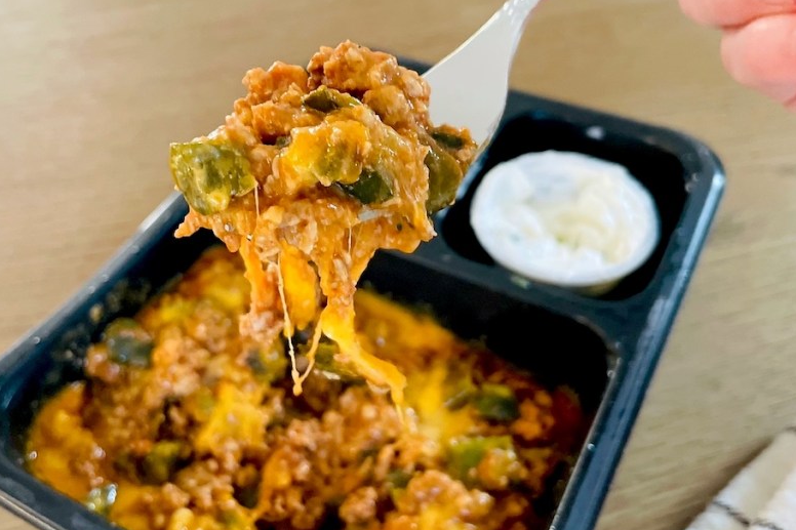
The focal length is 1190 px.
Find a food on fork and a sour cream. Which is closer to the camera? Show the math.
Food on fork: at (322, 192), depth ≈ 27.9 cm
Sour cream: at (564, 220), depth ≈ 37.6 cm
Depths: 27.9 < 37.6
Closer to the camera: food on fork
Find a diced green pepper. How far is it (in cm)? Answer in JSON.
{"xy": [210, 174], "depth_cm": 27.0}
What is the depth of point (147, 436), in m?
0.330
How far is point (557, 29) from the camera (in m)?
0.476
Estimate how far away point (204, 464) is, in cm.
32.3
